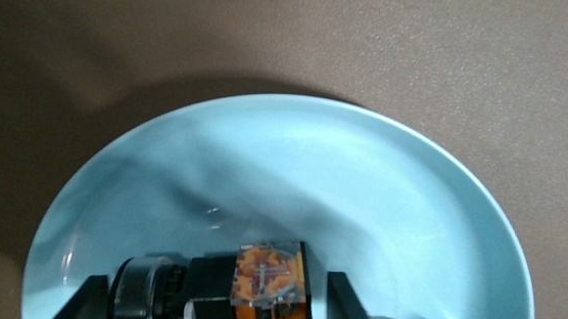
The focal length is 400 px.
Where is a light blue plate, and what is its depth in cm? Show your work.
Location: (217, 176)
Edges: (60, 193), (526, 266)
Size in pixels = √((526 − 60)² + (266 − 193)²) = 472 px
True size ≈ 15.9 cm
Depth = focal length × true size ÷ size in pixels = 400 × 15.9 ÷ 472 = 13.5 cm
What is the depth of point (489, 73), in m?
0.135
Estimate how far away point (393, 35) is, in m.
0.133
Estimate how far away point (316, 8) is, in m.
0.132
